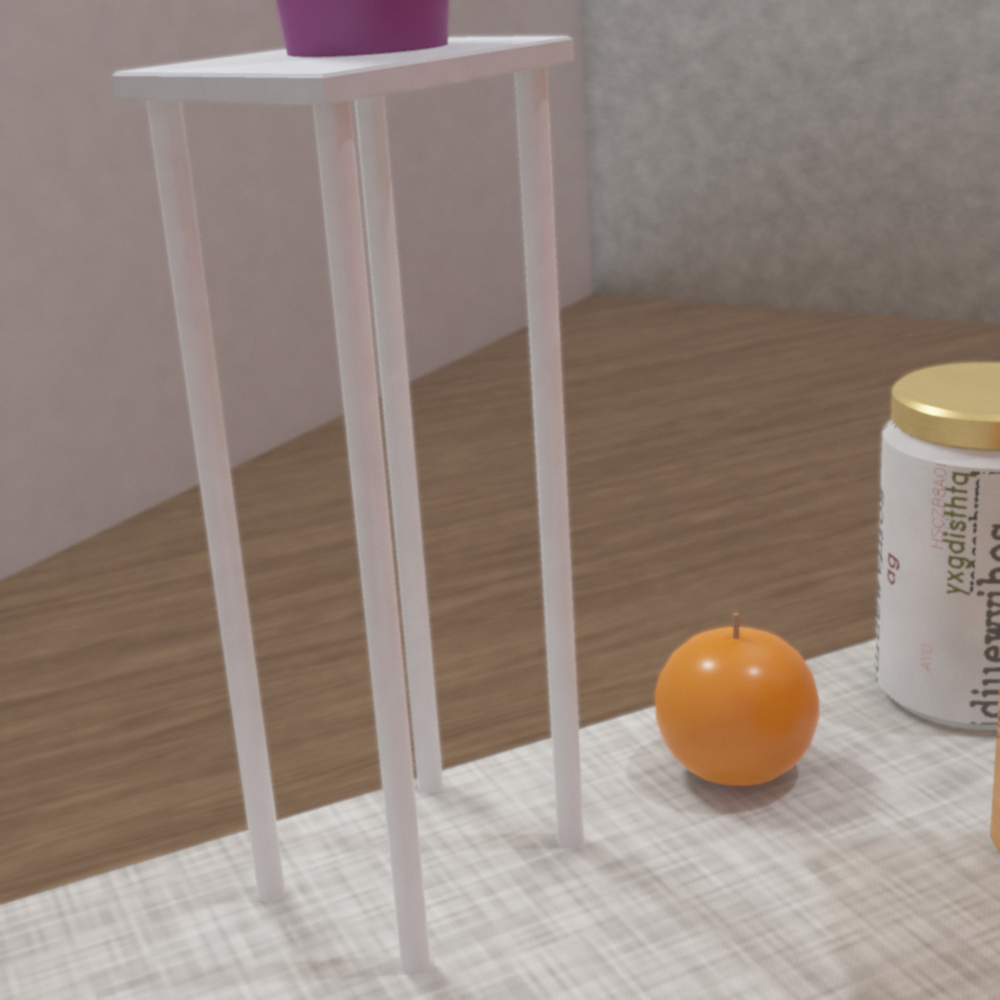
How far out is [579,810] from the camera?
55.8 centimetres

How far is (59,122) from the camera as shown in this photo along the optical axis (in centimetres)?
268.6

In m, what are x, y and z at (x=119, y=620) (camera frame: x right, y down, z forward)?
(-0.635, 0.201, 2.513)

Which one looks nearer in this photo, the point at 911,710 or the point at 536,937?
the point at 536,937

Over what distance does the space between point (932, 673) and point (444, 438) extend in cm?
272.2

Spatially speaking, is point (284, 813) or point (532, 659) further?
point (532, 659)

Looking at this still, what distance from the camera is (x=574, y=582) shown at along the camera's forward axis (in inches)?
100.18

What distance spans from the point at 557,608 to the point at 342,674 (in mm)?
1784

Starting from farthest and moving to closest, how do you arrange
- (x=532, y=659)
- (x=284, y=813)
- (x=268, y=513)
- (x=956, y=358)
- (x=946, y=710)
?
1. (x=956, y=358)
2. (x=268, y=513)
3. (x=532, y=659)
4. (x=284, y=813)
5. (x=946, y=710)

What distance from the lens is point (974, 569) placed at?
1.947ft

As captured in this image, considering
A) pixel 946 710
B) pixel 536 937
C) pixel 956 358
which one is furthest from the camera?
pixel 956 358

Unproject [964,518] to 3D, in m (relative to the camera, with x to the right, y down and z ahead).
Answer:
(0.181, 0.007, 0.588)

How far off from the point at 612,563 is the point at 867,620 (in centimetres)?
46.9

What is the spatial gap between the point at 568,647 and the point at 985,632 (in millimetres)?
183

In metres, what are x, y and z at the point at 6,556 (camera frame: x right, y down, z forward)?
(-0.890, 0.102, 2.714)

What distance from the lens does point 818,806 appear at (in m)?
0.578

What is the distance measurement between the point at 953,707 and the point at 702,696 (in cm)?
12.0

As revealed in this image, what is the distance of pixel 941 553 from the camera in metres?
0.598

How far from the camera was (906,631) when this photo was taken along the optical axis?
623mm

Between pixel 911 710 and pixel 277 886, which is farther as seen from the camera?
pixel 911 710

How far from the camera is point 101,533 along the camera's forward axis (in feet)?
9.506

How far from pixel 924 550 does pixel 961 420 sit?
0.187ft

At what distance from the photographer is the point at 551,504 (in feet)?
1.683
